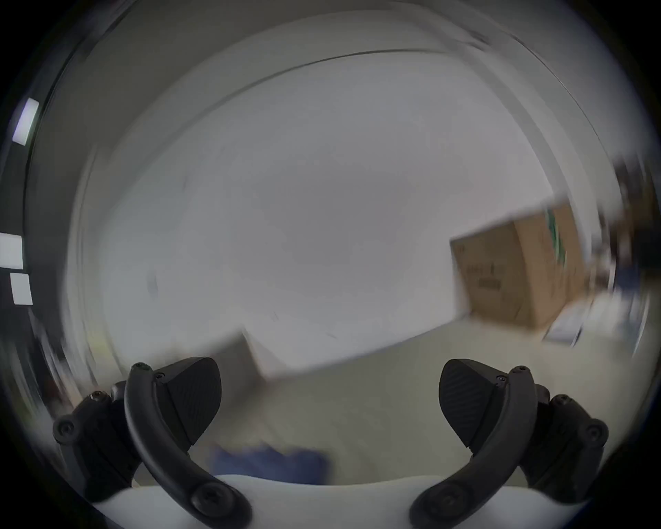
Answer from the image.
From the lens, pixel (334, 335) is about 120 centimeters away.
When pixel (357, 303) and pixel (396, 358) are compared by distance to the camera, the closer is pixel (396, 358).
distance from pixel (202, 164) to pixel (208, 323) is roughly 146 centimeters
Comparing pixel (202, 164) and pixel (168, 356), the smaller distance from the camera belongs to pixel (168, 356).
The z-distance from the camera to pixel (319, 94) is 128 centimeters.
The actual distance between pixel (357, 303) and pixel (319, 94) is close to 176 centimeters.
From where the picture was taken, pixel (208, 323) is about 135 centimeters away.
